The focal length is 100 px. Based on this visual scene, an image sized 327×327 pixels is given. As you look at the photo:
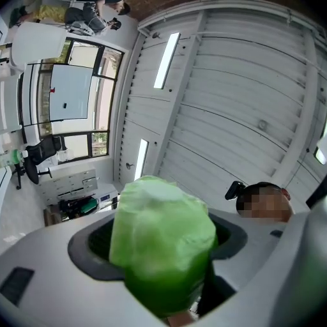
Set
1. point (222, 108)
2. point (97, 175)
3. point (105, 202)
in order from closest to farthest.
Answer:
point (222, 108) → point (97, 175) → point (105, 202)

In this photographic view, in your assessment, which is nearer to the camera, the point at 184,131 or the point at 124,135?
the point at 184,131

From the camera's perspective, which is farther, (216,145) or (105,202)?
(105,202)

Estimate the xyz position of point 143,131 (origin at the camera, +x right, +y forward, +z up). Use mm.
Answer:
(-506, 2351, 808)

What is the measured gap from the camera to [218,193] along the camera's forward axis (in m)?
1.546

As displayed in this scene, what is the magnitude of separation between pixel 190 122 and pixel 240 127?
2.638ft

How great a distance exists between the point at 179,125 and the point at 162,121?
422 millimetres

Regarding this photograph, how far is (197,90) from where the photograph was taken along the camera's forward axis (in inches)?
53.39

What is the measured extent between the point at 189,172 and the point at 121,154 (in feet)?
8.619

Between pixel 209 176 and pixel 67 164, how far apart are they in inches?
146.13

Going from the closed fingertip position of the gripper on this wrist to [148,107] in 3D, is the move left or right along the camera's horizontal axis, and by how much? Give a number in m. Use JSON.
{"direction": "left", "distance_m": 0.344}

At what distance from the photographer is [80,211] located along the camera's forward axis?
261.5cm

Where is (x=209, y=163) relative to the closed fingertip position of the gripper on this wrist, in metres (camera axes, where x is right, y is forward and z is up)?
(0.768, 1.444, 0.058)

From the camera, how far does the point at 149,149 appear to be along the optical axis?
7.708ft

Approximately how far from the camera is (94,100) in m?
2.103

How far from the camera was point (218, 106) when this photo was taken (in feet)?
4.084

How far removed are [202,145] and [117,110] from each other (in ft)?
8.673

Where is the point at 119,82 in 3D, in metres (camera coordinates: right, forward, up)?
(-1.258, 2.150, 2.371)

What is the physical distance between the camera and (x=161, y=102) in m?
1.840

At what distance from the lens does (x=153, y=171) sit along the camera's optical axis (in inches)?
84.74

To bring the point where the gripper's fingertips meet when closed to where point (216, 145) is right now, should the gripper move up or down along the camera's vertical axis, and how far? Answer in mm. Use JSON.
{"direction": "up", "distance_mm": 338}

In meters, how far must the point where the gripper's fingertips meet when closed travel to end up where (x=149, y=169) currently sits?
2.412

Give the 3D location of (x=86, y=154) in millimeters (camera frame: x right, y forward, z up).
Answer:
(-2569, 2677, 312)

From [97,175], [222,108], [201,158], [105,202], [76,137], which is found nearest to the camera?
[222,108]

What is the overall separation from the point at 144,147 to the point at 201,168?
3.802 ft

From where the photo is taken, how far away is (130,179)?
3276 millimetres

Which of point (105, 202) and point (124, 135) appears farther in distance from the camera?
point (105, 202)
